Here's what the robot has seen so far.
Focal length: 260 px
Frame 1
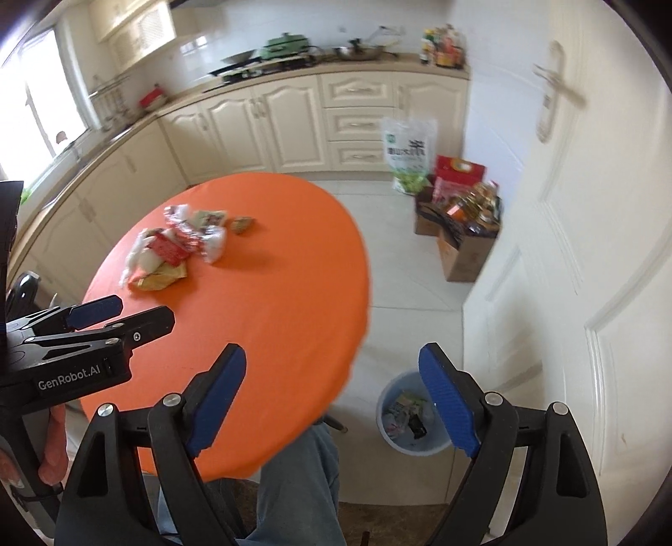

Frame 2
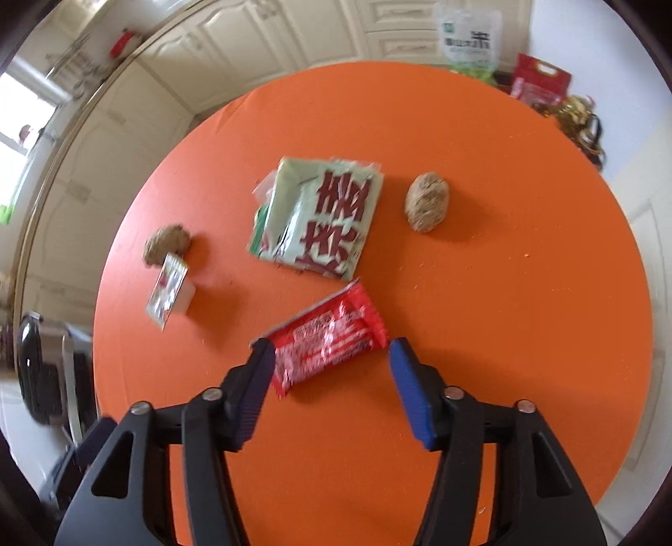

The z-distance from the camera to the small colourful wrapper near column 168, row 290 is 6.3 in.
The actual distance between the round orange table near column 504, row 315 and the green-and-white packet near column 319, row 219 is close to 4.5 in.
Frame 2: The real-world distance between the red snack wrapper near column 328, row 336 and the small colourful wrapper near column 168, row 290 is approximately 4.8 in.
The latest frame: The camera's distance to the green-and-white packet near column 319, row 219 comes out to 5.5 in.
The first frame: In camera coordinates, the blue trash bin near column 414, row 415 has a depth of 32.0 in.
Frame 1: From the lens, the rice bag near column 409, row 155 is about 53.1 in away.
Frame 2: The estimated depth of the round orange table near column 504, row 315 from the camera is 4.6 in.
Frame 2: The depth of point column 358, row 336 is 5.1 in.
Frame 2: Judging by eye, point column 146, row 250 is 7.0 in from the camera.
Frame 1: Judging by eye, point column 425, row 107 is 46.1 in from the camera.
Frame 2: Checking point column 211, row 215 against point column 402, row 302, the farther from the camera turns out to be point column 211, row 215.
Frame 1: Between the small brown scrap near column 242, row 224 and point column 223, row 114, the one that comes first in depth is the small brown scrap near column 242, row 224.
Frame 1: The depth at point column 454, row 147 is 51.7 in.
